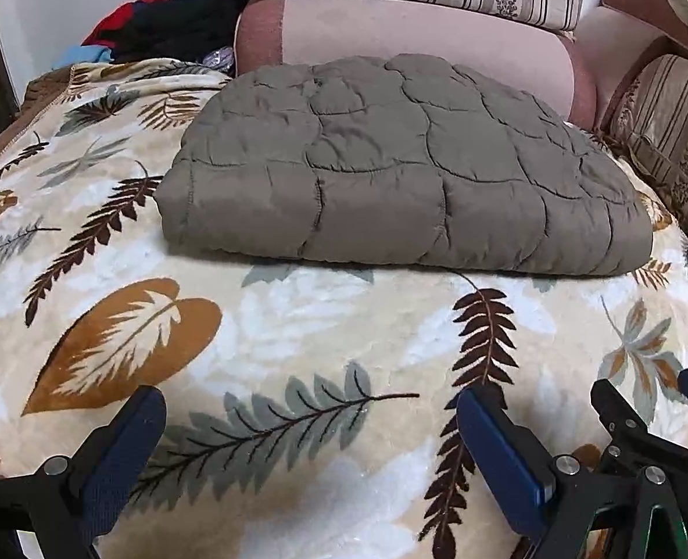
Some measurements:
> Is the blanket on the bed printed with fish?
No, it's printed with leaves.
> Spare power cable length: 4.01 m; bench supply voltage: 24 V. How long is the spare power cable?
The spare power cable is 4.01 m long.
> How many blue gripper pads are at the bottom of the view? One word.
Two
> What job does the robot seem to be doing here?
Folding a quilted item
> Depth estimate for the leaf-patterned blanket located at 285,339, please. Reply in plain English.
25.3 cm from the camera.
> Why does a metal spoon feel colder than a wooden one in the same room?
Metal conducts heat away from your hand faster than wood does.
